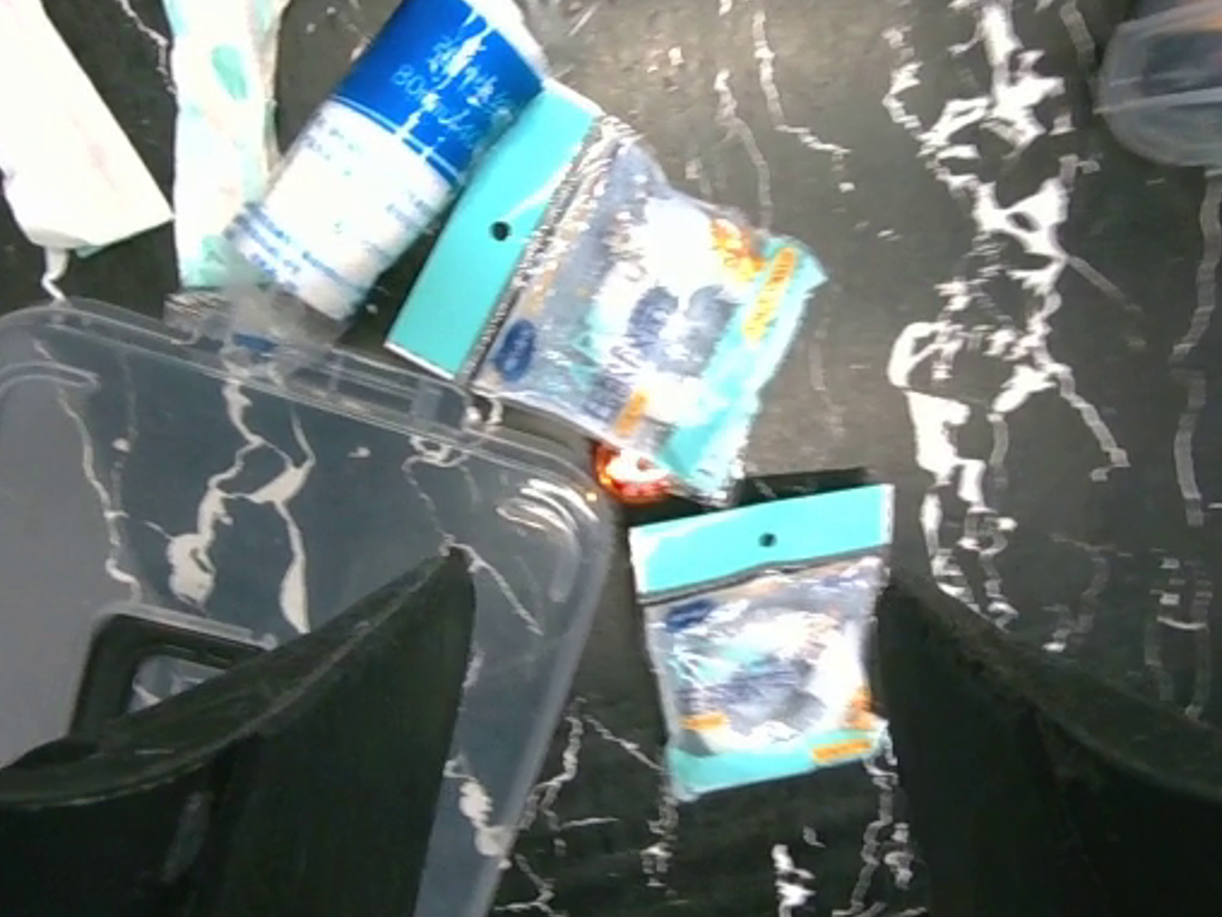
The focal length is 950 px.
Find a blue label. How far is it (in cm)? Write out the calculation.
Location: (443, 80)
Endpoints: (402, 137), (489, 22)
Apparent size = √((489 - 402)² + (137 - 22)²) = 144 px
Physical size ≈ 3.2 cm
Distance from the camera = focal length · physical size / apparent size = 950 · 3.2 / 144 = 21.1 cm
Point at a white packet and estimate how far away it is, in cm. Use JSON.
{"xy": [80, 188], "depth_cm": 21.9}
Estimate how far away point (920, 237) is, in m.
0.273
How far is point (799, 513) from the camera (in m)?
0.275
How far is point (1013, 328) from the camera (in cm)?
28.6
